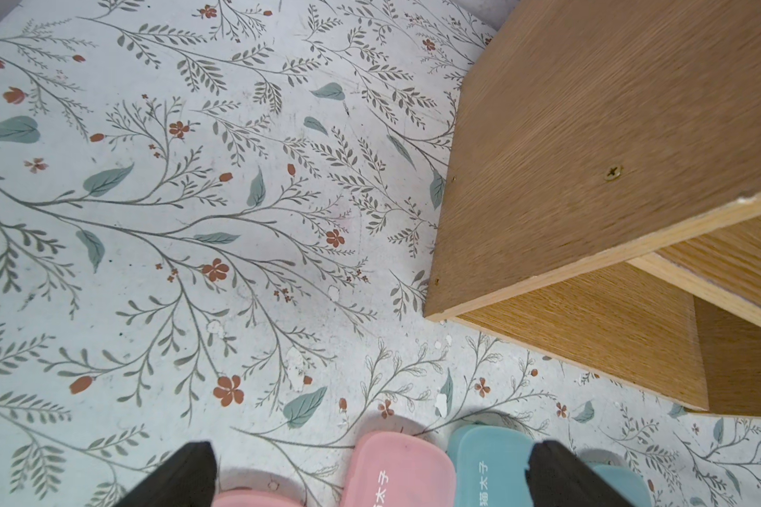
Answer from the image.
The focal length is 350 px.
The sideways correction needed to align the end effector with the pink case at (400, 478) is 1.2 centimetres to the right.
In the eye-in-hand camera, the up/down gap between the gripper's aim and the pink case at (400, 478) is 13.0 centimetres down.
